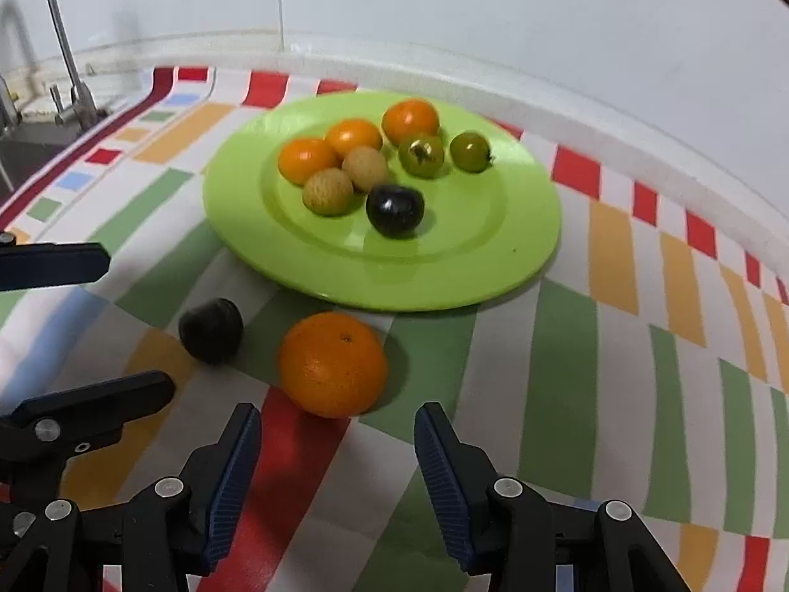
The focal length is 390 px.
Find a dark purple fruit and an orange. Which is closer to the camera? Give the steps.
Dark purple fruit: pixel (394, 209), depth ≈ 19.1 cm
Orange: pixel (330, 359), depth ≈ 13.5 cm
Compare the depths: 13.5 < 19.1
Closer: orange
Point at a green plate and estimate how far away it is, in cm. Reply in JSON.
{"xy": [490, 229], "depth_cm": 20.8}
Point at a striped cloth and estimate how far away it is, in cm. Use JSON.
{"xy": [649, 374], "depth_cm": 16.0}
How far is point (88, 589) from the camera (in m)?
0.050
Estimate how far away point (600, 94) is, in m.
0.228
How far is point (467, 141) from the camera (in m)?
0.234
